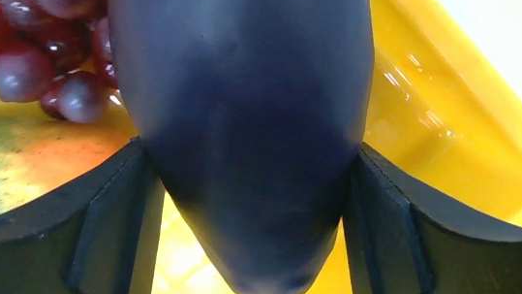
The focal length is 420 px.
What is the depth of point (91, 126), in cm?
17.2
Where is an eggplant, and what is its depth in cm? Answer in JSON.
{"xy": [240, 34], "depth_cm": 9.0}
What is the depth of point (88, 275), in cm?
7.6
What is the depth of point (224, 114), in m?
0.097
